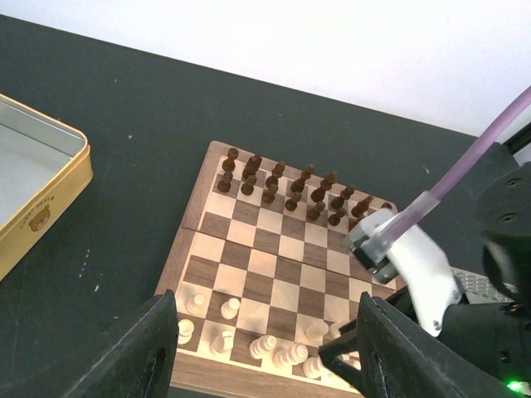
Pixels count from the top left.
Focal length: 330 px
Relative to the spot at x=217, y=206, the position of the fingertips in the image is lower.
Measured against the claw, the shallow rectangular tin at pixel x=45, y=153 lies left.
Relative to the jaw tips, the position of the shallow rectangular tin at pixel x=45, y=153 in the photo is higher.
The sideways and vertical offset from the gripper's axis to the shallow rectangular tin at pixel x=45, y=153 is 253 millimetres left and 37 millimetres down.
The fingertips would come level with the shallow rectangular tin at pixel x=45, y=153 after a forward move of 273 millimetres.
